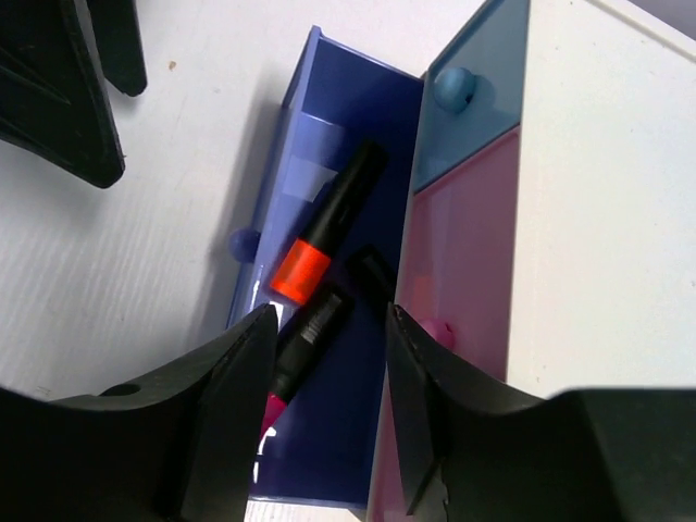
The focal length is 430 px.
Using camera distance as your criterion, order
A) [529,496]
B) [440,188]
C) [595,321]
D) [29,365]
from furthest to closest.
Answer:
[29,365] → [440,188] → [595,321] → [529,496]

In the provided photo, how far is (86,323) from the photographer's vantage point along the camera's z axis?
0.224 meters

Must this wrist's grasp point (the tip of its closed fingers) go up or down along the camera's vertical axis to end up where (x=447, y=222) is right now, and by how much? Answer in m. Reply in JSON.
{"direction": "up", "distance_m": 0.035}

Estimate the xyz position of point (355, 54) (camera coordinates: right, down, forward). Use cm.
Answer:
(0.4, -11.3, 22.5)

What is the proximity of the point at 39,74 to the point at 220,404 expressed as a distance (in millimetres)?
127

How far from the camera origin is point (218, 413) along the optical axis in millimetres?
84

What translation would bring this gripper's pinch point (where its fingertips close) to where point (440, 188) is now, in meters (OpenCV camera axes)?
(0.047, -0.051, 0.037)

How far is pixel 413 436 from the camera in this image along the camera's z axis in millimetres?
89

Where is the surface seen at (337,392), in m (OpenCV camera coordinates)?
(-0.007, 0.077, 0.263)

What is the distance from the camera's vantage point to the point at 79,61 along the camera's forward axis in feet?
0.443

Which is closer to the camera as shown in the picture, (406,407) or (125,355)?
(406,407)

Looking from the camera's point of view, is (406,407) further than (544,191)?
No

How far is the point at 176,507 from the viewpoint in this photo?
0.071 metres

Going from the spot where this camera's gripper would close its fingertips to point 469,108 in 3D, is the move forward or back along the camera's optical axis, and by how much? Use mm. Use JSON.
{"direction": "forward", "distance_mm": 30}

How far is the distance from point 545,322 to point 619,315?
0.033 meters

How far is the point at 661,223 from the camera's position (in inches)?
6.31

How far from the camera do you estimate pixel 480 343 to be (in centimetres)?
14.0

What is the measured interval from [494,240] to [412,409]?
7.6cm

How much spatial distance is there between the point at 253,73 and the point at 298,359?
7.52 inches

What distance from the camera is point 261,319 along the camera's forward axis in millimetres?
128

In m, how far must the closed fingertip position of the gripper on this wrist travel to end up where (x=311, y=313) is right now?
0.104

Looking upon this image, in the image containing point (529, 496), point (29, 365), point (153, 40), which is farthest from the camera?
point (153, 40)

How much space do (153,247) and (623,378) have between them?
0.233 meters

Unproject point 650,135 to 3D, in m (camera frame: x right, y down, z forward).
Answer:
(0.121, -0.053, 0.168)

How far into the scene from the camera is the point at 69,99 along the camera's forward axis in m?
0.143

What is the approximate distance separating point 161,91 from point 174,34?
4.2 centimetres
